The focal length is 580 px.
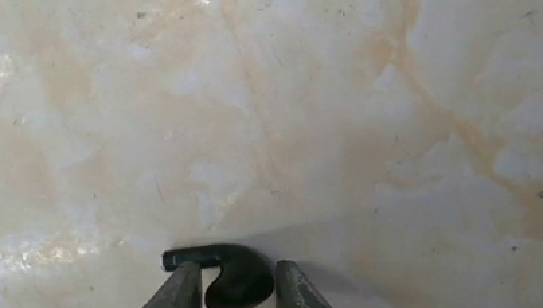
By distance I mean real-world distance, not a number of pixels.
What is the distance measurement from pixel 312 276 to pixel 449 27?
68 millimetres

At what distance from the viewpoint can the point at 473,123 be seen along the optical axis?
128 mm

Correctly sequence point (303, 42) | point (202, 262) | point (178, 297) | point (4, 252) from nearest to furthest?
point (178, 297) < point (303, 42) < point (202, 262) < point (4, 252)

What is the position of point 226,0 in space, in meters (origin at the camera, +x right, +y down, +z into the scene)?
(-0.010, -0.035, 0.135)

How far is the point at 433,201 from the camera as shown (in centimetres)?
13.5

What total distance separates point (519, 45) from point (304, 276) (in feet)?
0.224

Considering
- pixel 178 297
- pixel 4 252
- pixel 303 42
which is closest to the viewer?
pixel 178 297

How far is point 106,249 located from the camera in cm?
16.5

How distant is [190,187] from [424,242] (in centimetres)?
6.0

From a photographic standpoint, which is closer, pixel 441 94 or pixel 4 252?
pixel 441 94

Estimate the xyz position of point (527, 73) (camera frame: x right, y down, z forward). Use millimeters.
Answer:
(53, -16, 122)

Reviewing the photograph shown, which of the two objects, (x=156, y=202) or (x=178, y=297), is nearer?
(x=178, y=297)

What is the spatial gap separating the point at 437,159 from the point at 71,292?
0.114m

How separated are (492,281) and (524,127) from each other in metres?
0.038

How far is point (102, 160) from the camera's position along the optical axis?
15.7 centimetres

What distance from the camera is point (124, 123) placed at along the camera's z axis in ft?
0.498

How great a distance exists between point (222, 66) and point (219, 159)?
0.023 m

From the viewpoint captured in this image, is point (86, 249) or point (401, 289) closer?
point (401, 289)

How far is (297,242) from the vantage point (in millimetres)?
148

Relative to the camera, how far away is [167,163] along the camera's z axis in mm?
152

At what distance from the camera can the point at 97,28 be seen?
0.146 metres

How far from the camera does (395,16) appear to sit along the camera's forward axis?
0.415 ft

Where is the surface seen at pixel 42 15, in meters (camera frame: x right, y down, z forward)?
(-0.059, -0.035, 0.149)
